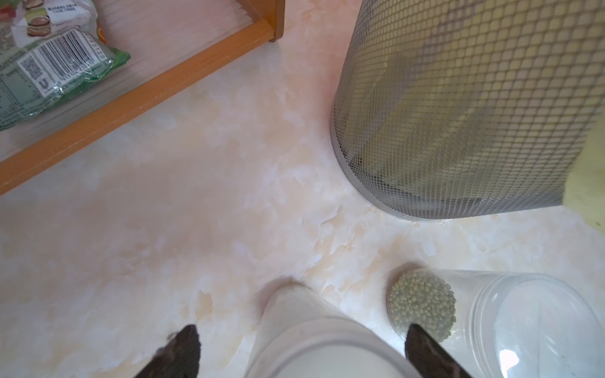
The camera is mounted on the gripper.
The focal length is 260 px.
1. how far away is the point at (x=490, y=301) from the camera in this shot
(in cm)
13.5
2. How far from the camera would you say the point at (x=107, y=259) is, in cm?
22.3
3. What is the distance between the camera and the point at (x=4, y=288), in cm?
20.9
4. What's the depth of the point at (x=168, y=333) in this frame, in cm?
21.6
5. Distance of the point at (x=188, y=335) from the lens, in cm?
8.6
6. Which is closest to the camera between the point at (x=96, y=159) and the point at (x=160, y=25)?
point at (x=96, y=159)
